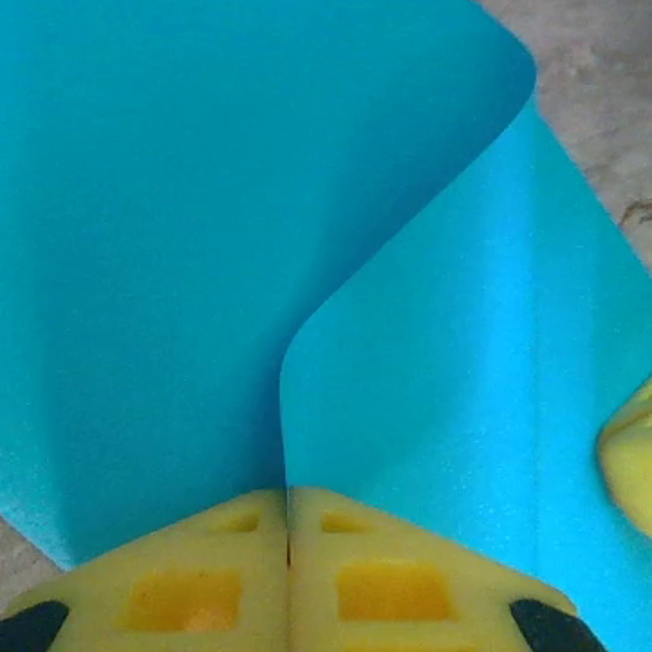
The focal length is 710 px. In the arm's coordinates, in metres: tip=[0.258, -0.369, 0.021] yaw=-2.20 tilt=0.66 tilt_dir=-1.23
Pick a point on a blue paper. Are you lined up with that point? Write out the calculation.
Blue paper: at (58, 109)
Spot straight below the gripper: (273, 522)
Gap right in the image ~ -0.030 m
Gap up in the image ~ 0.053 m
Image right, in the arm's axes = (cos(yaw), sin(yaw)) = (cos(-2.20), sin(-2.20)) = (-0.589, -0.808)
Image up, in the arm's axes = (-sin(yaw), cos(yaw)) = (0.808, -0.589)
Move = gap right * image right + gap up * image up = -0.030 * (-0.589, -0.808) + 0.053 * (0.808, -0.589) = (0.060, -0.007) m
Target = tip + move = (0.258, -0.369) + (0.060, -0.007) = (0.318, -0.376) m
Distance to move = sqrt(0.060**2 + (-0.007)**2) = 0.060 m
Lined up (within 0.02 m)? 0.060 >= 0.02, so no
